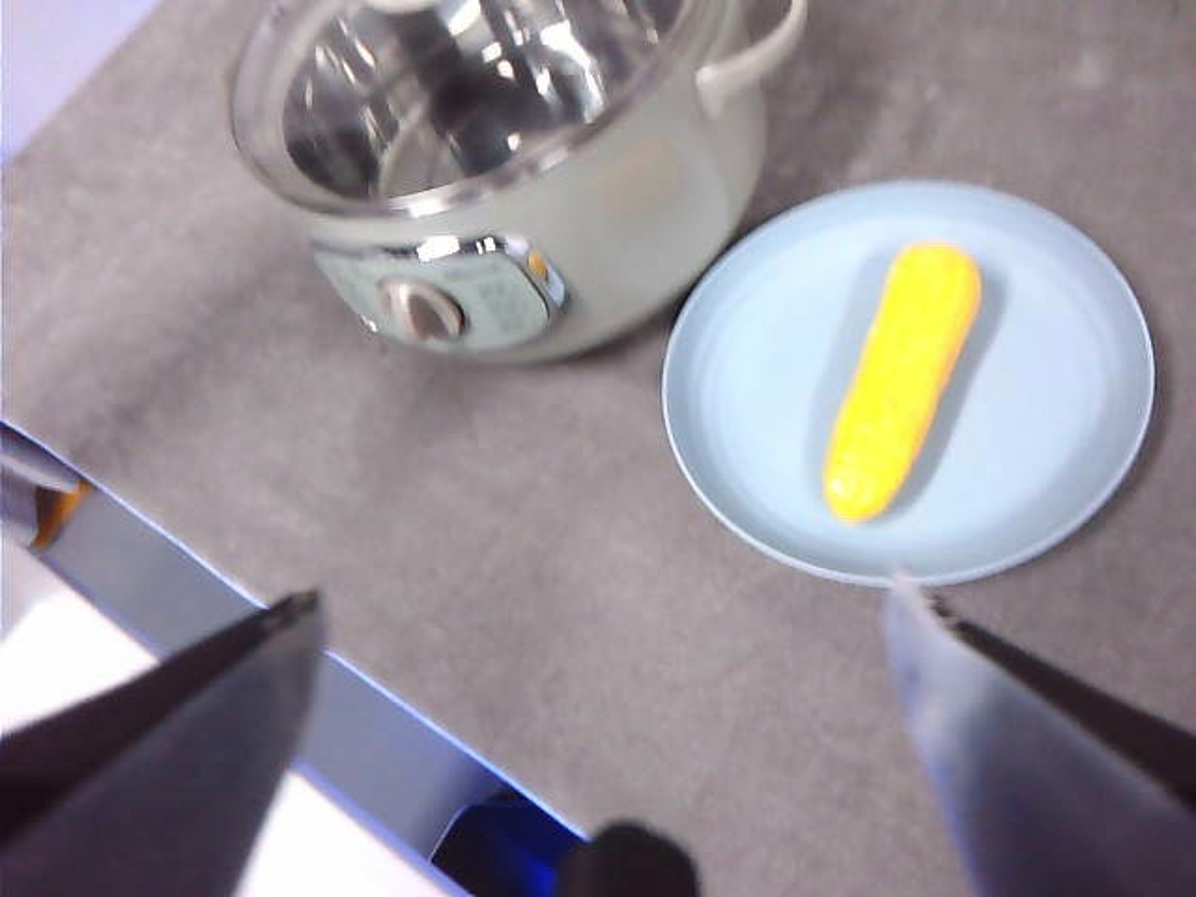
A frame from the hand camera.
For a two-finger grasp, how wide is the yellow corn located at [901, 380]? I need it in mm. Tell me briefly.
37 millimeters
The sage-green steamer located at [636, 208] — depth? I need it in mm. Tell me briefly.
The depth is 360 millimeters.
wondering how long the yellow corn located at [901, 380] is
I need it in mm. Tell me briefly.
My estimate is 129 millimeters.
